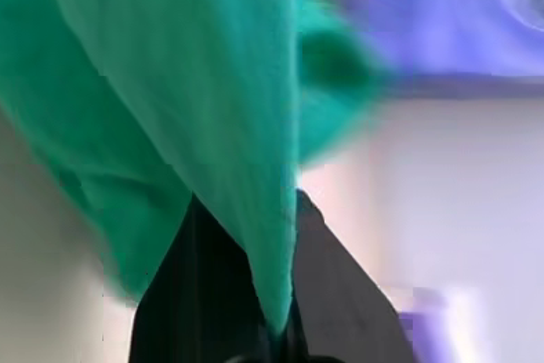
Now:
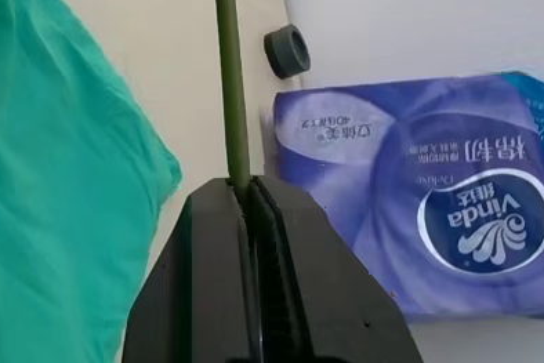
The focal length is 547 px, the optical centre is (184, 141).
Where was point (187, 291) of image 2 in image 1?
on the gripper
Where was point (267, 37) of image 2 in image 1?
out of view
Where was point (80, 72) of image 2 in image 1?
out of view
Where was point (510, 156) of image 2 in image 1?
out of view
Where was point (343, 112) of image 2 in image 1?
out of view
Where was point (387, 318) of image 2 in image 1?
on the gripper
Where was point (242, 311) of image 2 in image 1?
on the gripper
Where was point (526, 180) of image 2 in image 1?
out of view
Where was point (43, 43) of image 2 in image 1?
out of view
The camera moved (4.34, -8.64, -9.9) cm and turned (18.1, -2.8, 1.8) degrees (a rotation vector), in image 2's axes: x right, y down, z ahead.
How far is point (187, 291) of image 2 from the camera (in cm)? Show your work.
Same point in image 1: it moves with the camera, so can't triangulate
Estimated depth ~ 6.9 cm
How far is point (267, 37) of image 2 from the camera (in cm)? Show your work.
Same point in image 1: out of view, so can't triangulate
Estimated depth ~ 69.8 cm
